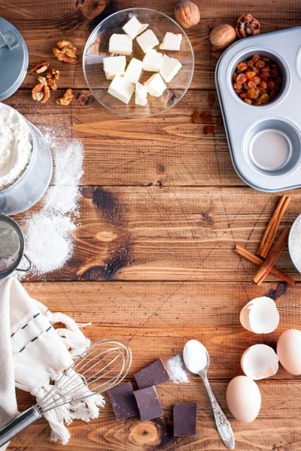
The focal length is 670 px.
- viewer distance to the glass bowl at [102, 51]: 807mm
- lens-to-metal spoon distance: 780mm
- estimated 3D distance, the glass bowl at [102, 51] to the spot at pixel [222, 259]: 289mm
